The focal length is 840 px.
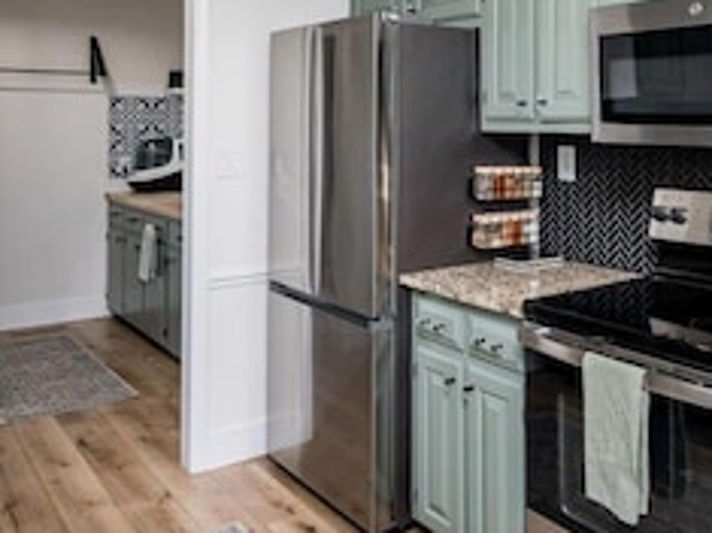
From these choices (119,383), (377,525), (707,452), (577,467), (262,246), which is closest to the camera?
(707,452)

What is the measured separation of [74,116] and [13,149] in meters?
0.44

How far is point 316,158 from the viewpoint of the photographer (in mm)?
3094

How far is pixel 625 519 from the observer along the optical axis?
2030mm

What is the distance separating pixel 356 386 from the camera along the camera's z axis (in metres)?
3.05

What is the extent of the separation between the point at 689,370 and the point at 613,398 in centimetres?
24

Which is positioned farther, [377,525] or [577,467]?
[377,525]

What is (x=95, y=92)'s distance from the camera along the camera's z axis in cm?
609

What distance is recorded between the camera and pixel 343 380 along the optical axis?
311 centimetres

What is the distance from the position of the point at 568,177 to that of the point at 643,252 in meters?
0.44

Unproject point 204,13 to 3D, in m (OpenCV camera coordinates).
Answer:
(-0.59, -1.02, 3.35)

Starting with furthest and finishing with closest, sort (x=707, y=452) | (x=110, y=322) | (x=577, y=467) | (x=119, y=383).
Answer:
(x=110, y=322) → (x=119, y=383) → (x=577, y=467) → (x=707, y=452)

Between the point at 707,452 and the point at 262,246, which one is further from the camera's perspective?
the point at 262,246

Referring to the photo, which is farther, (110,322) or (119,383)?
(110,322)

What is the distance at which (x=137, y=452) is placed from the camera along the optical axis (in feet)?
12.6

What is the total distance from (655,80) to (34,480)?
2.81 meters

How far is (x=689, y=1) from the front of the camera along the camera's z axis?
6.69 feet

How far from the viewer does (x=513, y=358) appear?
2453 millimetres

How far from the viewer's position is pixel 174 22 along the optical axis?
6.22m

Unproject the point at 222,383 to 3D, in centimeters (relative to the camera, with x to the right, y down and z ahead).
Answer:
(-51, 45, 364)

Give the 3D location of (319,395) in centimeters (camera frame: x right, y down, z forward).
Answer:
(-11, 45, 325)

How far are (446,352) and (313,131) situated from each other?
0.95 metres

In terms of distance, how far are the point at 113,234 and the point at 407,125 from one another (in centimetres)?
370
